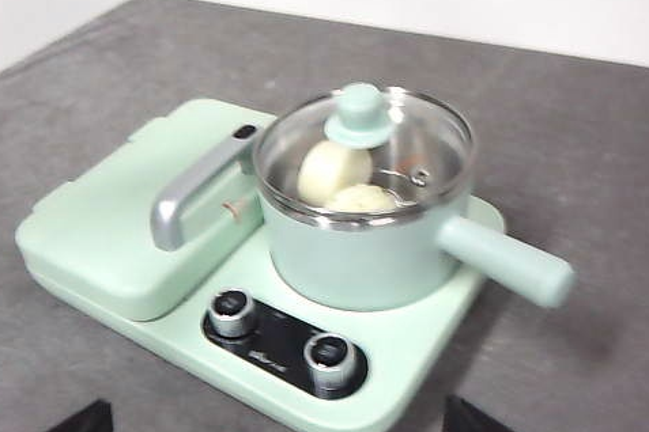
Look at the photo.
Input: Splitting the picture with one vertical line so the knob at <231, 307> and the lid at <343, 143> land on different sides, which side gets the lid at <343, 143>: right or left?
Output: right
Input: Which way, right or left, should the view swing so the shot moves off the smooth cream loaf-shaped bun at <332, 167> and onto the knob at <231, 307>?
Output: left
